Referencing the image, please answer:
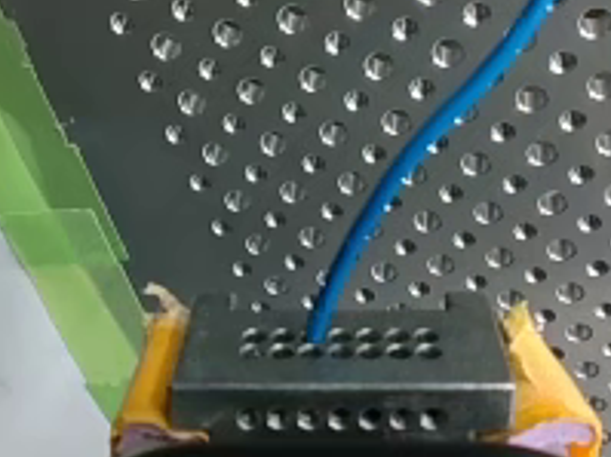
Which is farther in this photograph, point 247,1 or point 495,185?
point 495,185

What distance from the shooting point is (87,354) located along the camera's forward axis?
378 millimetres

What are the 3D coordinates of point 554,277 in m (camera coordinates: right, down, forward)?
(0.084, 0.017, 0.312)

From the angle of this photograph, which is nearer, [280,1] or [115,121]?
[280,1]

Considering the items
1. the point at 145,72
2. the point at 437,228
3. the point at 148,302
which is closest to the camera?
the point at 145,72

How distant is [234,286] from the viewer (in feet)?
1.112

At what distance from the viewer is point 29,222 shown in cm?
33.2

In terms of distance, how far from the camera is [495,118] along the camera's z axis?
0.273 m

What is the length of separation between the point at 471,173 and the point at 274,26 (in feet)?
0.254

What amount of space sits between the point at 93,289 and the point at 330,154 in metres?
0.116

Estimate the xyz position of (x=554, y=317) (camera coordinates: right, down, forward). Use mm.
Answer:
(88, 31, 325)

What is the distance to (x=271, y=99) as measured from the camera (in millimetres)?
281

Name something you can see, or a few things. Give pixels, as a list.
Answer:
- blue cable (462, 99)

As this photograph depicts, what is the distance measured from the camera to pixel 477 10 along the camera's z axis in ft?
0.838

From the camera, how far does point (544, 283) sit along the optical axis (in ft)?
1.033

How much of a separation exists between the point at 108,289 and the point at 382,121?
13.2 centimetres

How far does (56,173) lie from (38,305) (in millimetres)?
72

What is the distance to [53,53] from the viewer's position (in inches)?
11.12
